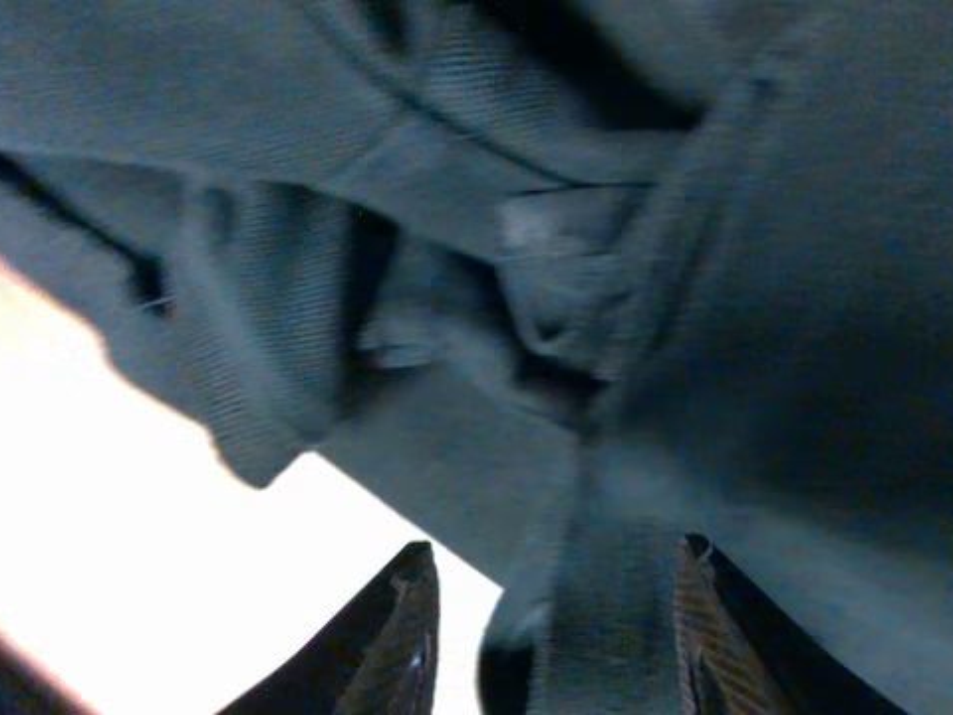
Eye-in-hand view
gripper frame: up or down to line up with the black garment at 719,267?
Shift up.
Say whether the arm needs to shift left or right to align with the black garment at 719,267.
I'm going with right.
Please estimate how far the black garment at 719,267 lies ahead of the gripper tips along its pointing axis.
The black garment at 719,267 is 1.3 inches ahead.
